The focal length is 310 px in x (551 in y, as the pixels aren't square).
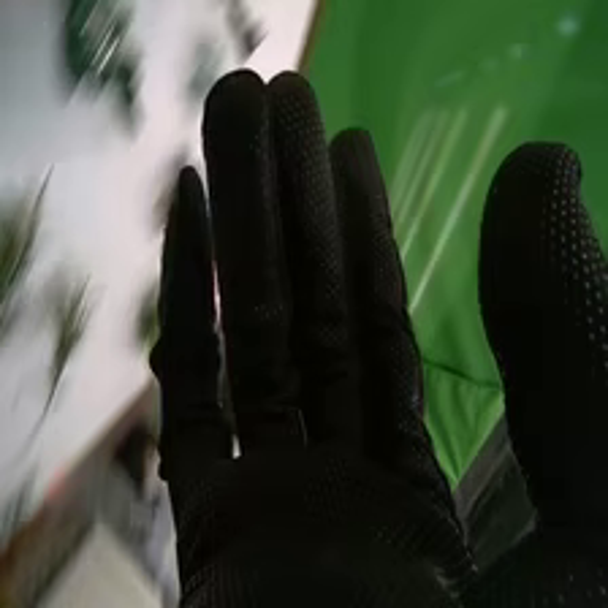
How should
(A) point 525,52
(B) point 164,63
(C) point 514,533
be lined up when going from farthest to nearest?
(C) point 514,533
(A) point 525,52
(B) point 164,63

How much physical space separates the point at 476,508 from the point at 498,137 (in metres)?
1.86

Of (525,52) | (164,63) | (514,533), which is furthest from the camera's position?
(514,533)

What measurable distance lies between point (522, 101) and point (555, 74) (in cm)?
10.5

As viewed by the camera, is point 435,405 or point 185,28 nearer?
point 185,28

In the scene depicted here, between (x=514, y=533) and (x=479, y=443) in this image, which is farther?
(x=514, y=533)

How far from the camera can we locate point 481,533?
7.658ft

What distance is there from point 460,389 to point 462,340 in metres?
0.13

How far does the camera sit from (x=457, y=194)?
1.26 m

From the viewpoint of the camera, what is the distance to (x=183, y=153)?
10.30 inches

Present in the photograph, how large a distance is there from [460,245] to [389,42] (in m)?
0.56

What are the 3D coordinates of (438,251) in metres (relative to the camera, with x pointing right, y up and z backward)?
(0.567, 0.123, -1.320)

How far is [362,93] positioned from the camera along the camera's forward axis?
1250 millimetres

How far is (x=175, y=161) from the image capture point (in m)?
0.26

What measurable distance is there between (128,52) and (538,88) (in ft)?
4.57

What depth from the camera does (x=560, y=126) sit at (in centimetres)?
112.7

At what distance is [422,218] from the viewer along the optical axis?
1.31m

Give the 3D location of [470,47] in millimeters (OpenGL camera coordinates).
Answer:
(607, 530, -1126)

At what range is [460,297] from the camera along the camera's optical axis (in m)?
1.34

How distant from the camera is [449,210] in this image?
4.205 ft

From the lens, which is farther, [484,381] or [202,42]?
[484,381]

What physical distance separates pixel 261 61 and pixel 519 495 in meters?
2.51

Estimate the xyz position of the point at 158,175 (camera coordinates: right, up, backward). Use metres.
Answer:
(-0.120, 0.058, -0.248)
